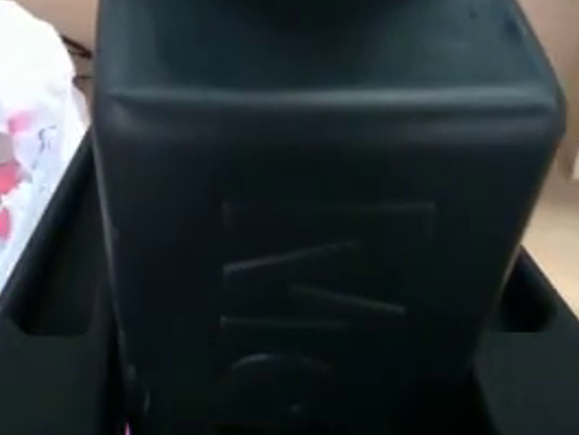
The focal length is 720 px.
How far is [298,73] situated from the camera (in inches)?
2.16

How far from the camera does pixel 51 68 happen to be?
0.41 m

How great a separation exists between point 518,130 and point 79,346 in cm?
5.0

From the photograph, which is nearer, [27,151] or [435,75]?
[435,75]

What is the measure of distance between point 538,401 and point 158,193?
0.151 feet

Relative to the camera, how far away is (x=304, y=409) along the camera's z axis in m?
0.08

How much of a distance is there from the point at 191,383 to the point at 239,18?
0.120 feet

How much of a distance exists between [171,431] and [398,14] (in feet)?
0.16

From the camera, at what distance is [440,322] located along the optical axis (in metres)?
0.07

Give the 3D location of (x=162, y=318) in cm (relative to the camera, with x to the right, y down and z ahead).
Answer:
(-1.2, 0.9, 6.6)

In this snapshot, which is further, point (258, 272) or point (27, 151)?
point (27, 151)

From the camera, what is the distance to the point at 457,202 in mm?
59

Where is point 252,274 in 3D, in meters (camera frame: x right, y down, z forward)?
(-0.003, 0.005, 0.063)

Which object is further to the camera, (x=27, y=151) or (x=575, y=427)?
(x=27, y=151)

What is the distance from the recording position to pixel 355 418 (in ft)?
0.26

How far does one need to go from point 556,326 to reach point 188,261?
47mm

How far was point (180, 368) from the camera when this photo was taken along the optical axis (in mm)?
71

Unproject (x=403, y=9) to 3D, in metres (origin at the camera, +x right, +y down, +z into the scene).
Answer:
(0.009, -0.018, 0.061)

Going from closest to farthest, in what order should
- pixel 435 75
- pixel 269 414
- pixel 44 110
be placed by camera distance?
pixel 435 75
pixel 269 414
pixel 44 110

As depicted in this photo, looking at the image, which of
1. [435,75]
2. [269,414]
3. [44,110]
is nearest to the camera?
[435,75]

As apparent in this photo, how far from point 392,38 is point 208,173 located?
19 mm

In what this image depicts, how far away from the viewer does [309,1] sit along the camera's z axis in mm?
60

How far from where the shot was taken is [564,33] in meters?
0.51
